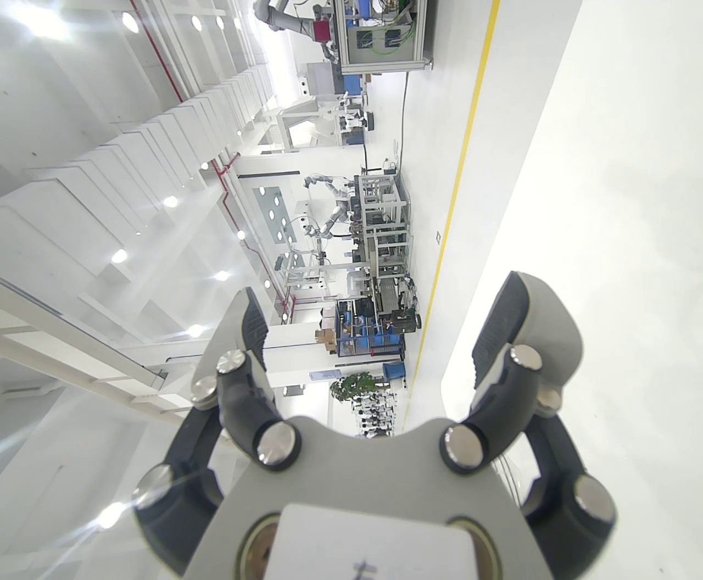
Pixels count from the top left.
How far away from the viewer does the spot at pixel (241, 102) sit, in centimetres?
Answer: Approx. 523.1 cm
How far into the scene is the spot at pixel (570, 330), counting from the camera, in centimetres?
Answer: Approx. 7.9 cm
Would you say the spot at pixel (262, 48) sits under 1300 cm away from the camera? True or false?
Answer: True
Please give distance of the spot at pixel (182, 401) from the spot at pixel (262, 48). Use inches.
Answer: Approx. 318.5 in
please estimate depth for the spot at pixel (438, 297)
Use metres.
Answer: Approx. 3.101 m
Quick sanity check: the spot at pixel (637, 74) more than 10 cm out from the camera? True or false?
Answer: True
